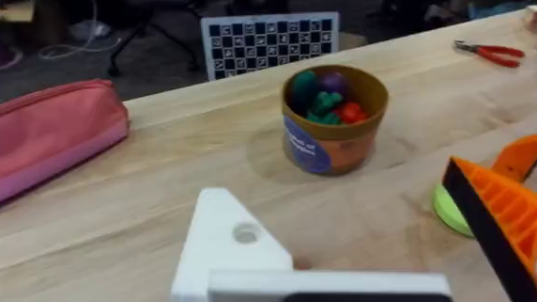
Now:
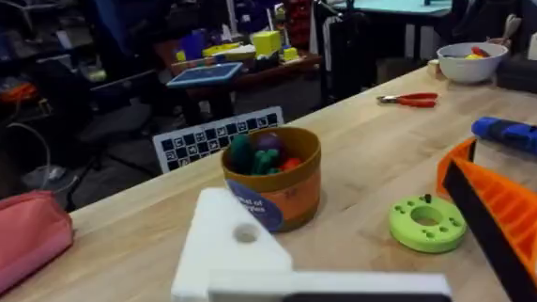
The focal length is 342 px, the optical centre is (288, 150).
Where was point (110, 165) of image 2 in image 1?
[153, 33]
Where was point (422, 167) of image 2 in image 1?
[482, 140]
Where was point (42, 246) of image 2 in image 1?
[102, 134]
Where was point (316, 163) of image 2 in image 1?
[378, 120]
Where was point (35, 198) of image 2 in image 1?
[95, 86]
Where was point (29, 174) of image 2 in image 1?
[76, 25]
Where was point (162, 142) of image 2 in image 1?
[210, 26]
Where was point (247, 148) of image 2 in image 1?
[310, 86]
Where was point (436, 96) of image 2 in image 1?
[521, 55]
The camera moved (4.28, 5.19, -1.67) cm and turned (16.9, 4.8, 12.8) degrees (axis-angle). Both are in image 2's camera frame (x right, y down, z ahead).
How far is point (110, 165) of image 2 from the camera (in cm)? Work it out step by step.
In image 1: (153, 33)
Lens distortion: small
With the camera's turn undone = (153, 33) rotated by (-16.9, -4.8, -12.8) degrees = (114, 170)
Parallax in y = 170 - 165 = 5 px, too small to triangulate
Estimated depth ~ 289.3 cm
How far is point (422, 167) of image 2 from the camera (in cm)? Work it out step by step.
In image 1: (482, 140)
Lens distortion: small
With the camera's turn undone = (482, 140) rotated by (-16.9, -4.8, -12.8) degrees = (453, 201)
Parallax in y = 201 - 167 = 34 px
Pixels from centre = 201 - 150 = 51 px
Depth = (focal length * move down - pixels from centre * move ahead) / parallax = (342 * 5.19 - 51 * (-1.67)) / 34 = (1774.98 - (-85.17)) / 34 = 1860.15 / 34 = 54.7 cm
